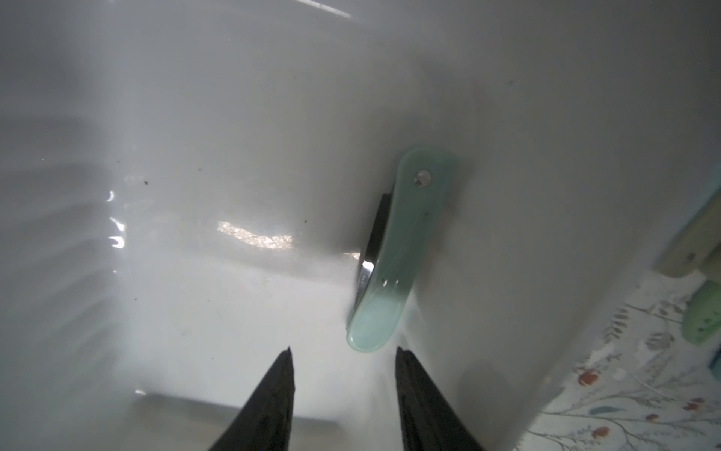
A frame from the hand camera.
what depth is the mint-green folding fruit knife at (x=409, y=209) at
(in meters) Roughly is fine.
0.10 meters
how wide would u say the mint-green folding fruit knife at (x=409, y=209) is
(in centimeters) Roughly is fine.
2 centimeters
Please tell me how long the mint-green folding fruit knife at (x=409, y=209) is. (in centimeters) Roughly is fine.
9 centimeters
